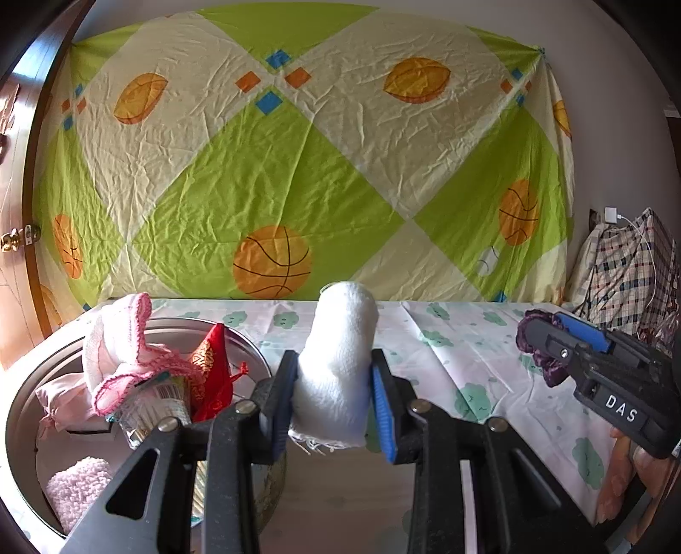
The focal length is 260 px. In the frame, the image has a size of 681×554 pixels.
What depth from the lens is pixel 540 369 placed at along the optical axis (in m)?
0.27

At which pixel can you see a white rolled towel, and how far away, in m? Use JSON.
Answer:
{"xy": [341, 362], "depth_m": 0.103}

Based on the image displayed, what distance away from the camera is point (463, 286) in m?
0.52

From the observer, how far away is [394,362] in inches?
12.54

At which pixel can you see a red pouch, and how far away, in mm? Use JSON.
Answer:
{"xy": [213, 371], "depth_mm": 198}

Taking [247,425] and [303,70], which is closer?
[247,425]

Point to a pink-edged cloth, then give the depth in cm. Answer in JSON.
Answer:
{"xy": [123, 350], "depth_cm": 14.5}

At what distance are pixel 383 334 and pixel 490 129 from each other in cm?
47.4

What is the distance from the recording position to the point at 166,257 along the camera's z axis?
0.43 m

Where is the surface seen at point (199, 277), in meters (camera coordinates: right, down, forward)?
(-0.256, -0.027, 0.454)

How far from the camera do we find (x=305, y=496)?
142 millimetres

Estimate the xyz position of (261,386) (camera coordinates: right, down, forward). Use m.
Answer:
(-0.027, 0.036, 0.092)

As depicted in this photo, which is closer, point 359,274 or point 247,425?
point 247,425

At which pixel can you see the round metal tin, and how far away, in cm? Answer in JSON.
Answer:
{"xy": [250, 348], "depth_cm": 21.3}

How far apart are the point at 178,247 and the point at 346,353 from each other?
0.45 metres

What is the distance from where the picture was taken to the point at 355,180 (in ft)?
1.36

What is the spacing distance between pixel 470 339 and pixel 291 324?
11.45 inches

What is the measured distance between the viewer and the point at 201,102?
0.33 m

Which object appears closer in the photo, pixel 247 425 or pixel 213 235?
pixel 247 425

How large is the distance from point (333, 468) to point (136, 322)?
183 mm

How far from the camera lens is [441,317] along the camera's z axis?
17.89 inches
